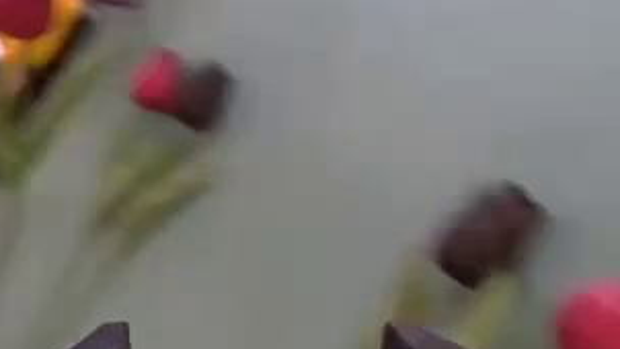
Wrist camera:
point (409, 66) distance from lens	15.0 inches
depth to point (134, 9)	22.1 inches
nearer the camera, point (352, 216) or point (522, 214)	point (522, 214)
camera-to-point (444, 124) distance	13.9 inches
